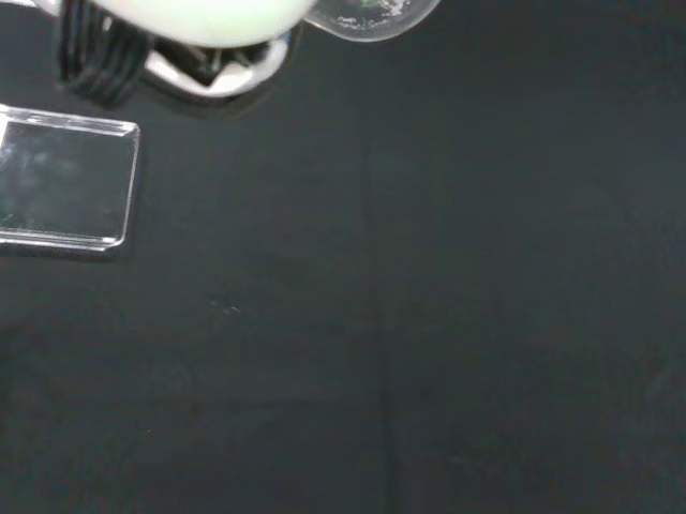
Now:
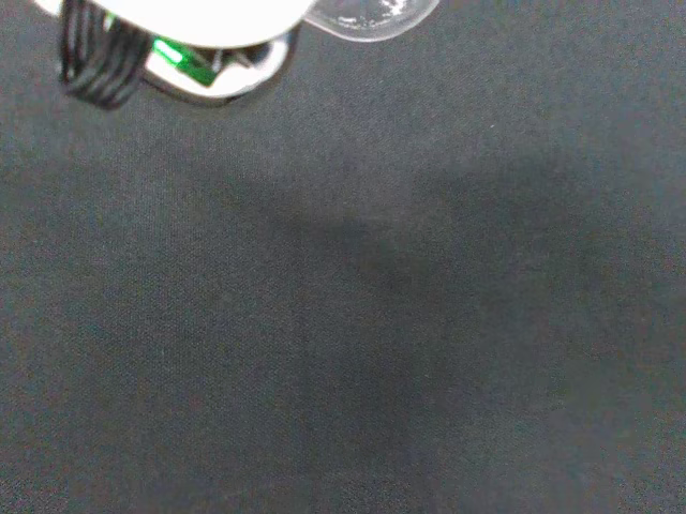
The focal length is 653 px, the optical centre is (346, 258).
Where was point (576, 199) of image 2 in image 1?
[501, 280]
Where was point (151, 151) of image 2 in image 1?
[321, 250]
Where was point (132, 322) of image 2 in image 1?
[317, 318]
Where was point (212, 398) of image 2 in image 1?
[349, 349]
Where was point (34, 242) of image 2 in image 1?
[278, 284]
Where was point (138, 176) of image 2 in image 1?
[316, 260]
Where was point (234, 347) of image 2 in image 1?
[357, 331]
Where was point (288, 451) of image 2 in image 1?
[380, 372]
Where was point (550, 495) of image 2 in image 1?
[486, 399]
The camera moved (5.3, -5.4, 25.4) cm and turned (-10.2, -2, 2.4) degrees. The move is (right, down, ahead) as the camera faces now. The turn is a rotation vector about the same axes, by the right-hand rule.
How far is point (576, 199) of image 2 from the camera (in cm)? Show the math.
Match in image 1: (501, 280)
Lens distortion: small
Corrected for the turn = (501, 280) rotated by (10.2, 2, -2.4) degrees = (526, 156)
Parallax in x = 526 - 576 = -50 px
Pixels from centre = 526 - 346 = 180 px
Depth = (focal length · move right - pixels from centre · move ahead) / parallax = (653 · 5.3 - 180 · 25.4) / (-50) = (3460.9 - 4572) / (-50) = -1111.1 / (-50) = 22.2 cm
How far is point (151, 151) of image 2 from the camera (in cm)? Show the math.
Match in image 1: (321, 250)
Lens distortion: small
Corrected for the turn = (321, 250) rotated by (10.2, 2, -2.4) degrees = (341, 133)
Parallax in x = 341 - 151 = 190 px
Pixels from centre = 341 - 346 = -5 px
Depth = (focal length · move right - pixels from centre · move ahead) / parallax = (653 · 5.3 - (-5) · 25.4) / 190 = (3460.9 - (-127)) / 190 = 3587.9 / 190 = 18.9 cm
